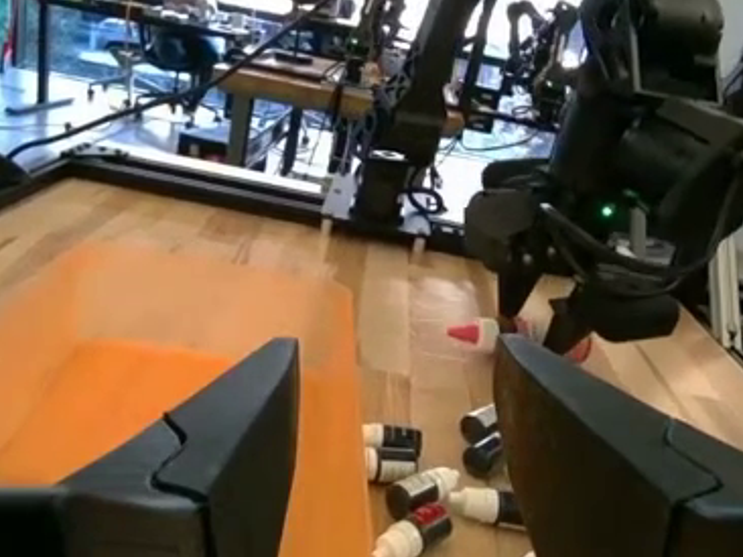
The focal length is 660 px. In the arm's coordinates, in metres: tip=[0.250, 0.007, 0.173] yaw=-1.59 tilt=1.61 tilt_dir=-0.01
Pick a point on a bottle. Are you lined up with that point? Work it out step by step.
Bottle: at (421, 490)
Where the gripper would land if it went straight down: below the image
Gap right in the image ≈ 0.061 m
Gap up in the image ≈ 0.191 m
Image right, in the arm's axes = (cos(yaw), sin(yaw)) = (cos(-1.59), sin(-1.59)) = (-0.019, -1.000)
Image up, in the arm's axes = (-sin(yaw), cos(yaw)) = (1.000, -0.019)
Move = gap right × image right + gap up × image up = 0.061 × (-0.019, -1.000) + 0.191 × (1.000, -0.019) = (0.190, -0.065) m
Target = tip + move = (0.250, 0.007) + (0.190, -0.065) = (0.440, -0.058) m
Length of the move = √(0.190² + (-0.065)²) = 0.201 m
Lined up (within 0.02 m)? 0.201 ≥ 0.02, so no
